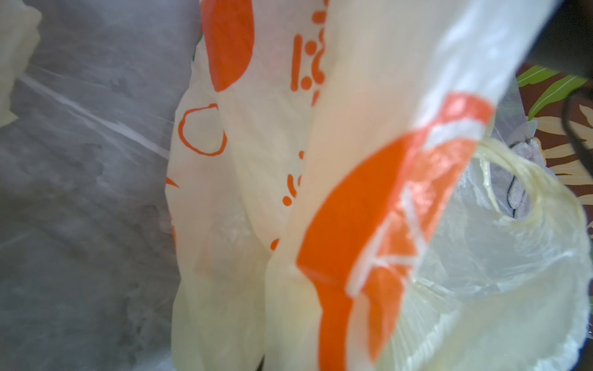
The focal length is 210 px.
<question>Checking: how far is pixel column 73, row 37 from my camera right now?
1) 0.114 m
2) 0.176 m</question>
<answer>1</answer>
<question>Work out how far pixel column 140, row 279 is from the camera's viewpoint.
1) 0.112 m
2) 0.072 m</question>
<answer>1</answer>
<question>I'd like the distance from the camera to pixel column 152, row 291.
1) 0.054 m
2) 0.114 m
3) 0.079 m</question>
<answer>2</answer>
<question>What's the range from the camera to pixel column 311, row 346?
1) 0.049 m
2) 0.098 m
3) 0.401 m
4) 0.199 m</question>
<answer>1</answer>
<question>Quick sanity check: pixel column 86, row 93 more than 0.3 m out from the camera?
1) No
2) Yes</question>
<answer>1</answer>
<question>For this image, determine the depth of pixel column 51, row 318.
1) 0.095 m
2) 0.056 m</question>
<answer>1</answer>
